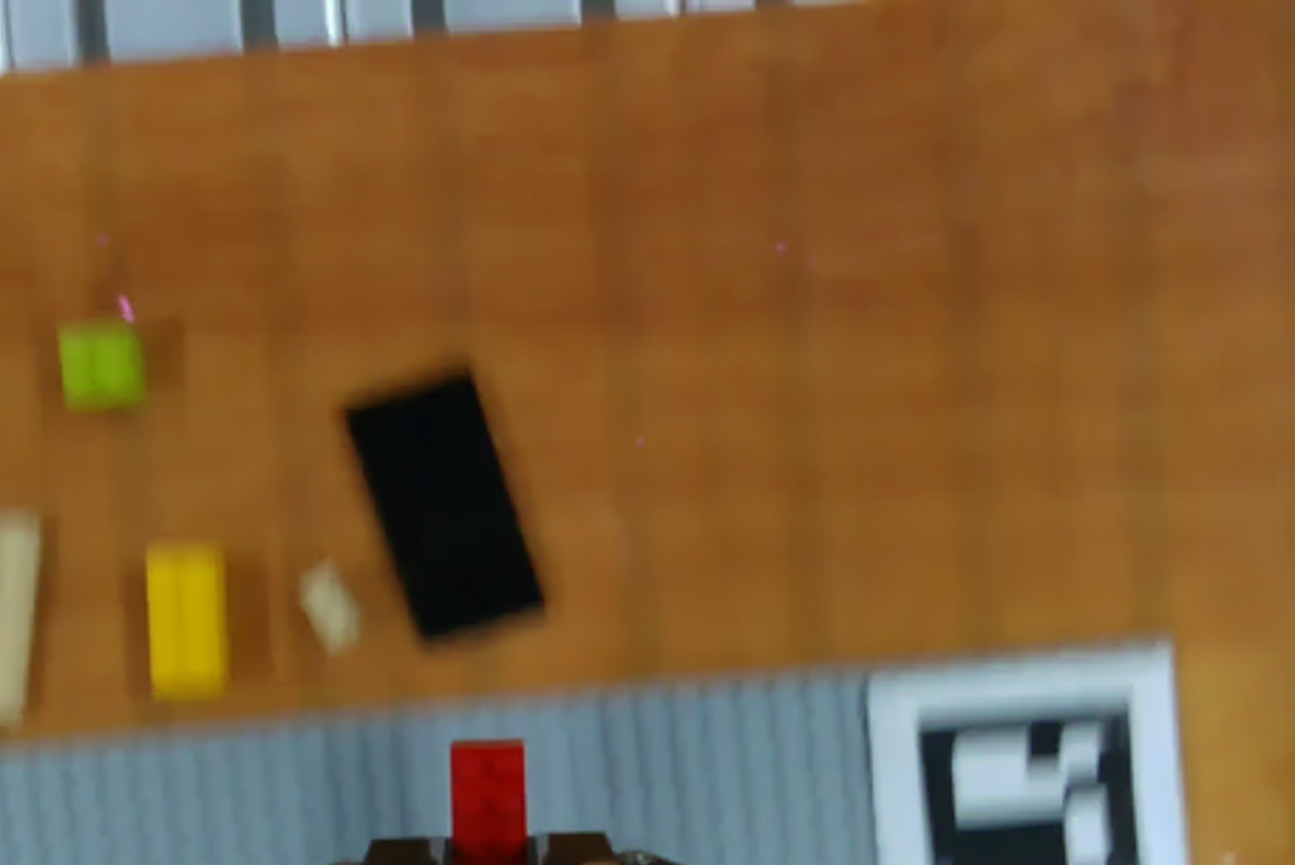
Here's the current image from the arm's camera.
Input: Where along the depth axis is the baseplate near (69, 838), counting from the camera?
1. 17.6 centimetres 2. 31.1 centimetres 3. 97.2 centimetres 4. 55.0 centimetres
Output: 2
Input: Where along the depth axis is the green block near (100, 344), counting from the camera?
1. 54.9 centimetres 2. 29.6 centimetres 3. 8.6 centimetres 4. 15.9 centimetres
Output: 2
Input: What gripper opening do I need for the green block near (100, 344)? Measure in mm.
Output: 18 millimetres.
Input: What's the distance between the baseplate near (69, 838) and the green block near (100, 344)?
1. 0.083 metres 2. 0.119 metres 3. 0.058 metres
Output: 2
